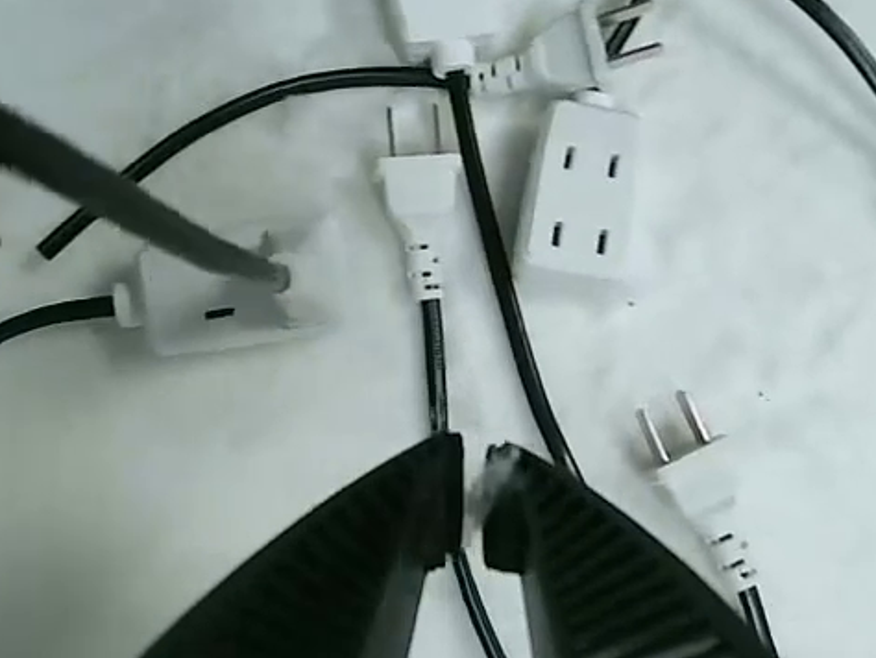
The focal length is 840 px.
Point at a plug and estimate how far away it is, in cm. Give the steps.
Position in the image: (564, 61)
Endpoints: (550, 26), (587, 88)
Size in the image = √((587 - 550)² + (88 - 26)²) = 72 px
Physical size ≈ 1.9 cm
Distance from the camera = focal length × physical size / size in the image = 840 × 1.9 / 72 = 22.2 cm
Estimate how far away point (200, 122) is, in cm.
22.5
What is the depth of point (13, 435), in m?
0.209
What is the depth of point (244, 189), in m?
0.227
